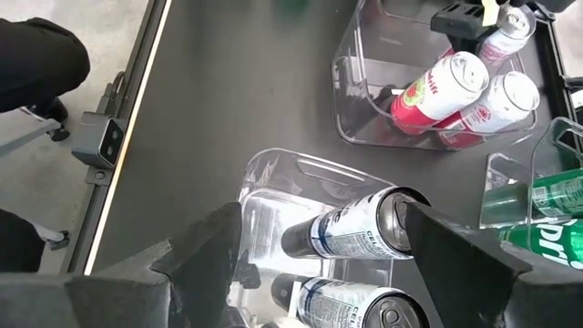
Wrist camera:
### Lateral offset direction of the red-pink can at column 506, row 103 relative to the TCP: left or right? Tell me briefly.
Going by the photo, right.

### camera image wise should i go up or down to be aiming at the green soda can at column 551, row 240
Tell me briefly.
Looks like down.

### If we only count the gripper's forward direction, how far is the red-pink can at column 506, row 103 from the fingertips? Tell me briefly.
Still 0.263 m.

